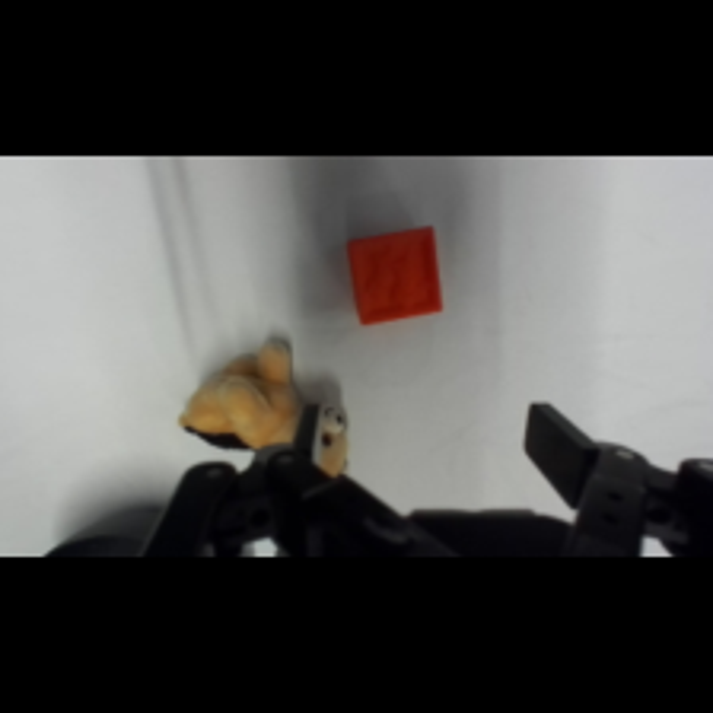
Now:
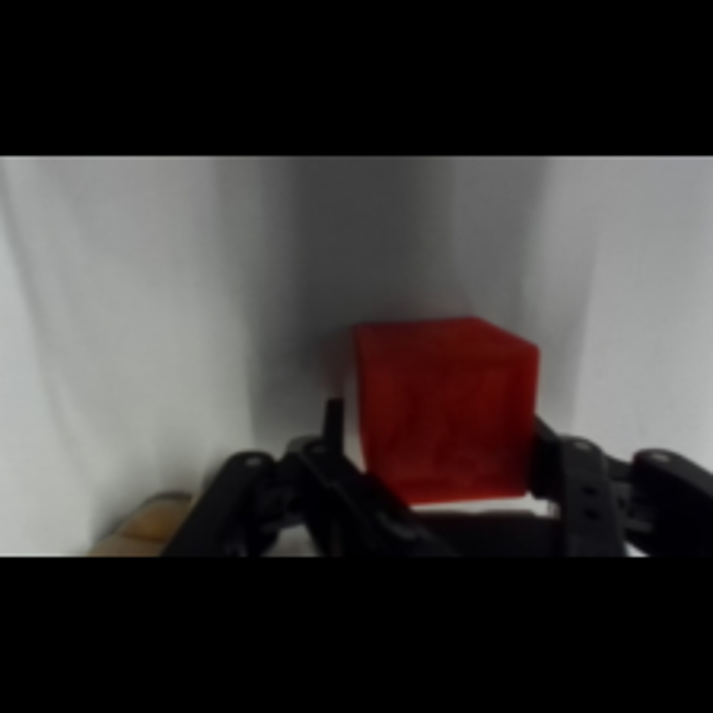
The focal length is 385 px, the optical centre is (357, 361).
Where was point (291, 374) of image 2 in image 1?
[310, 274]
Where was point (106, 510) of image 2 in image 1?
[210, 366]
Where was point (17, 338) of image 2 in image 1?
[162, 264]
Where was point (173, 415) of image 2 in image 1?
[246, 304]
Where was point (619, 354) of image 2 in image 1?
[503, 250]
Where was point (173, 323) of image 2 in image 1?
[244, 249]
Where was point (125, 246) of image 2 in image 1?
[217, 207]
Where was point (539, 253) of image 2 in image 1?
[445, 192]
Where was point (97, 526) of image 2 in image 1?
[205, 377]
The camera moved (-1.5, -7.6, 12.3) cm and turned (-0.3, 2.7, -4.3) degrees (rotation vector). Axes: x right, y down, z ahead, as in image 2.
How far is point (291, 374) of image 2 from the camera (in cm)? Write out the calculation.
Match in image 1: (310, 274)
Lens distortion: small
With the camera's turn undone = (310, 274) rotated by (0.3, -2.7, 4.3) degrees = (298, 267)
Disparity in y = 267 - 374 = -107 px
Pixels from centre = 267 - 361 = -94 px
Depth = (focal length * move down - pixels from centre * move ahead) / disparity = (385 * (-7.6) - (-94) * 12.3) / (-107) = (-2926 - (-1156.2)) / (-107) = -1769.8 / (-107) = 16.5 cm
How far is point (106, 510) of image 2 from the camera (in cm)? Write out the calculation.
Match in image 1: (210, 366)
Lens distortion: small
With the camera's turn undone = (210, 366) rotated by (0.3, -2.7, 4.3) degrees = (189, 352)
Disparity in y = 352 - 510 = -158 px
Pixels from centre = 352 - 361 = -9 px
Depth = (focal length * move down - pixels from centre * move ahead) / disparity = (385 * (-7.6) - (-9) * 12.3) / (-158) = (-2926 - (-110.7)) / (-158) = -2815.3 / (-158) = 17.8 cm
